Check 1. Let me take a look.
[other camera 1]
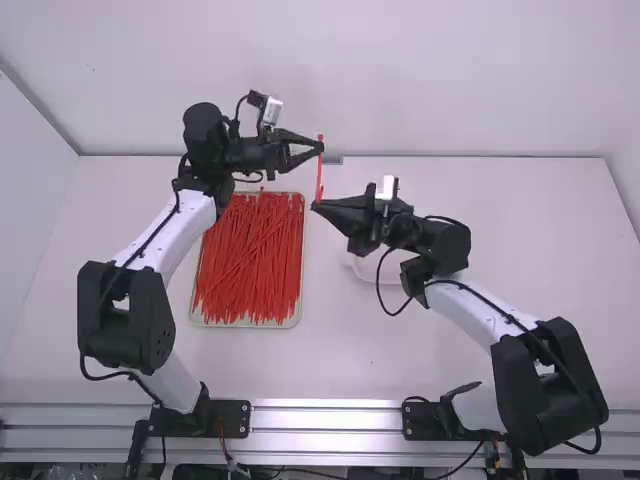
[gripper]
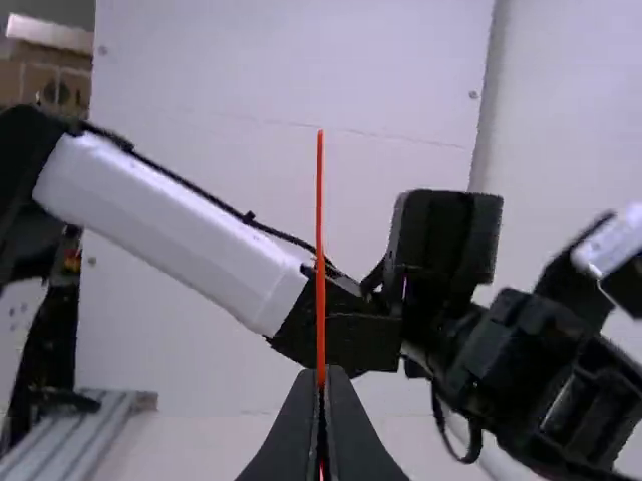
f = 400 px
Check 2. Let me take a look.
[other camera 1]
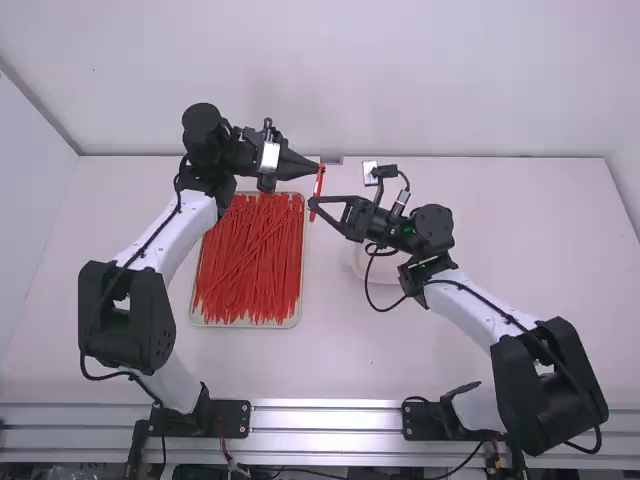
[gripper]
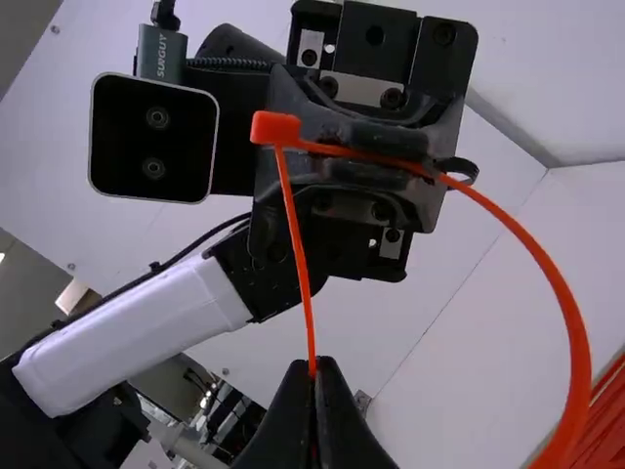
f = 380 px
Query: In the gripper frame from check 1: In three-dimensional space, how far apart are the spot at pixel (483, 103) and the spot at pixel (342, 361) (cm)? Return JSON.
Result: {"result_cm": 79.3}
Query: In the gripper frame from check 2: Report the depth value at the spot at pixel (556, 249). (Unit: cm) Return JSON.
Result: {"result_cm": 61.9}
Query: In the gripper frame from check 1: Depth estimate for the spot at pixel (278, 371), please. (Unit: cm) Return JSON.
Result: {"result_cm": 83.5}
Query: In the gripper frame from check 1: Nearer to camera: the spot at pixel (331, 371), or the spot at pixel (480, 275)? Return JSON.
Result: {"result": "spot at pixel (331, 371)"}
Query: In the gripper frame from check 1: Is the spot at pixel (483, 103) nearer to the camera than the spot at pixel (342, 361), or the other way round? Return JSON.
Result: {"result": "spot at pixel (342, 361)"}
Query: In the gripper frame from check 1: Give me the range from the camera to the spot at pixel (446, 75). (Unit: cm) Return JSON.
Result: {"result_cm": 82.5}
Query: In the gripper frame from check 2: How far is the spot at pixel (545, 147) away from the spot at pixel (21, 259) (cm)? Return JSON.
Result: {"result_cm": 327.7}
